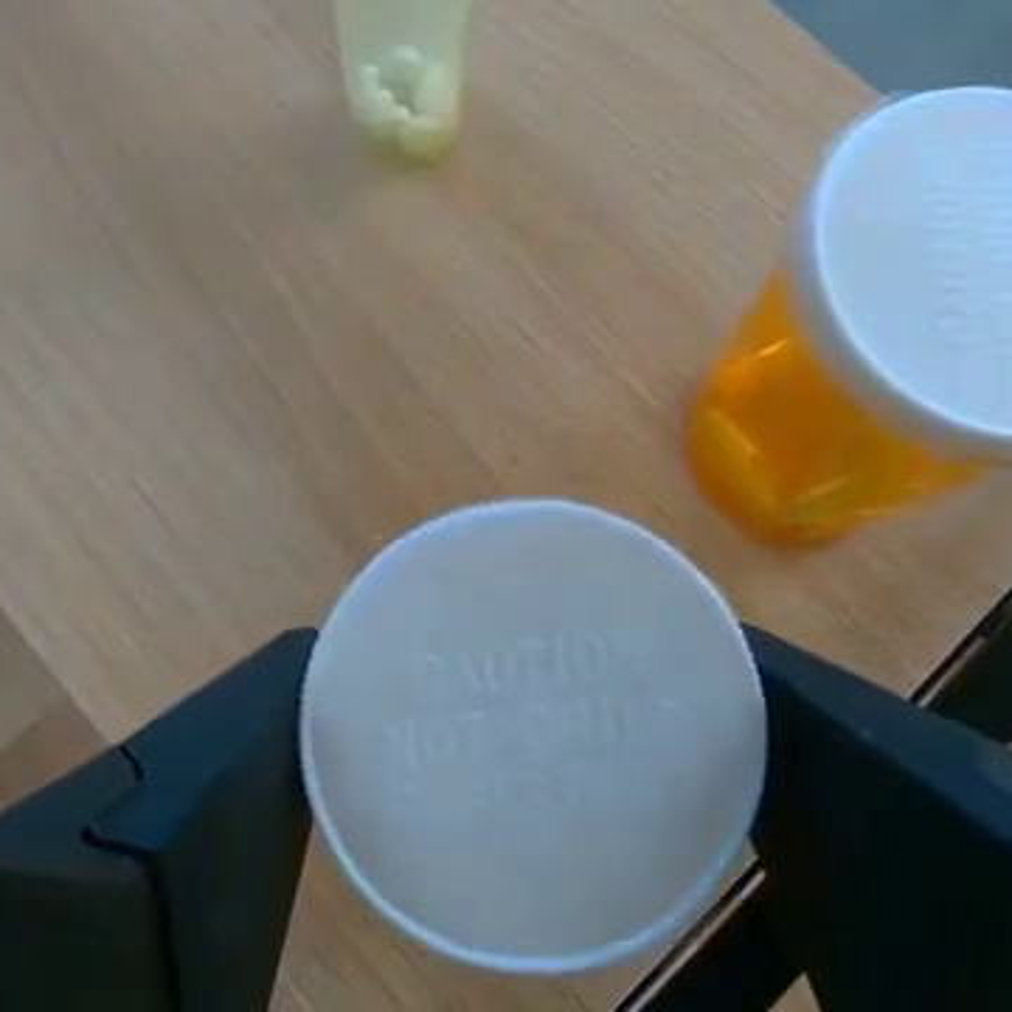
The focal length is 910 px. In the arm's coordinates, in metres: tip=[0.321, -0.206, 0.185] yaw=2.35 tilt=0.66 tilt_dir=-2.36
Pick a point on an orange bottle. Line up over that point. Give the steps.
Orange bottle: at (937, 310)
Going straight down, the gripper lands at: (535, 663)
Gap right in the picture ≈ 0.043 m
Gap up in the picture ≈ 0.035 m
Picture right, in the arm's axes = (cos(yaw), sin(yaw)) = (cos(2.35), sin(2.35)) = (-0.703, 0.711)
Picture up, in the arm's axes = (-sin(yaw), cos(yaw)) = (-0.711, -0.703)
Move = gap right × picture right + gap up × picture up = 0.043 × (-0.703, 0.711) + 0.035 × (-0.711, -0.703) = (-0.055, 0.006) m
Goal = tip + move = (0.321, -0.206) + (-0.055, 0.006) = (0.266, -0.200) m
Length of the move = √((-0.055)² + 0.006²) = 0.055 m
Lined up already (within 0.02 m)? 0.055 ≥ 0.02, so no
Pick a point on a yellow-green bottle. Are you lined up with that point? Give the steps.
Yellow-green bottle: at (406, 68)
Going straight down, the gripper lands at: (535, 663)
Gap right in the picture ≈ -0.018 m
Gap up in the picture ≈ 0.111 m
Picture right, in the arm's axes = (cos(yaw), sin(yaw)) = (cos(2.35), sin(2.35)) = (-0.703, 0.711)
Picture up, in the arm's axes = (-sin(yaw), cos(yaw)) = (-0.711, -0.703)
Move = gap right × picture right + gap up × picture up = -0.018 × (-0.703, 0.711) + 0.111 × (-0.711, -0.703) = (-0.066, -0.091) m
Goal = tip + move = (0.321, -0.206) + (-0.066, -0.091) = (0.255, -0.297) m
Length of the move = √((-0.066)² + (-0.091)²) = 0.112 m
Lined up (within 0.02 m)? 0.112 ≥ 0.02, so no
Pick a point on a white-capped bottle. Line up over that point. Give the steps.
White-capped bottle: at (532, 723)
Going straight down, the gripper lands at: (535, 663)
Gap right in the picture ≈ -0.003 m
Gap up in the picture ≈ -0.009 m
Picture right, in the arm's axes = (cos(yaw), sin(yaw)) = (cos(2.35), sin(2.35)) = (-0.703, 0.711)
Picture up, in the arm's axes = (-sin(yaw), cos(yaw)) = (-0.711, -0.703)
Move = gap right × picture right + gap up × picture up = -0.003 × (-0.703, 0.711) + (-0.009) × (-0.711, -0.703) = (0.009, 0.004) m
Goal = tip + move = (0.321, -0.206) + (0.009, 0.004) = (0.330, -0.202) m
Length of the move = √(0.009² + 0.004²) = 0.010 m
Lined up already (within 0.02 m)? 0.010 < 0.02, so yes
